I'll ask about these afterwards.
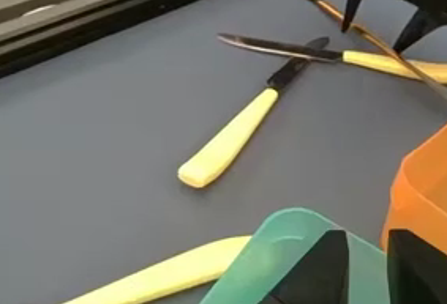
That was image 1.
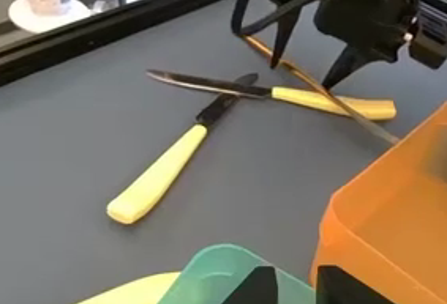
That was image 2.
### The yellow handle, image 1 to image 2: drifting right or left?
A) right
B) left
B

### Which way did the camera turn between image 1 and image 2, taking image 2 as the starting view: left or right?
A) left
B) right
A

